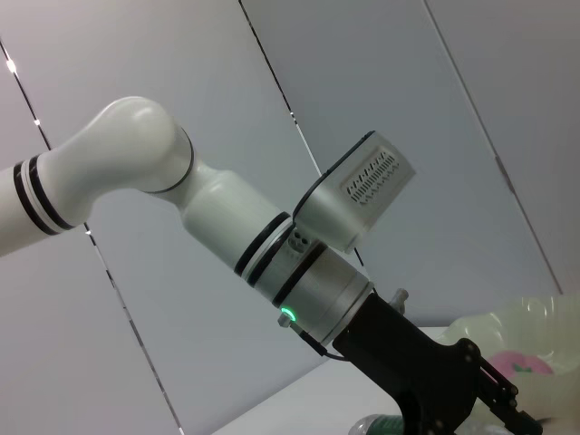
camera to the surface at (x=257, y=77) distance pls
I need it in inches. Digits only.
39
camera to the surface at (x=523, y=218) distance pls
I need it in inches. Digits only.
25
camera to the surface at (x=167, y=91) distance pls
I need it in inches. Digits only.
36
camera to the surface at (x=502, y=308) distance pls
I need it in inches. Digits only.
24
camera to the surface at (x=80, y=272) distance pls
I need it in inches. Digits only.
33
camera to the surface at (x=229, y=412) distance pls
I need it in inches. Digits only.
35
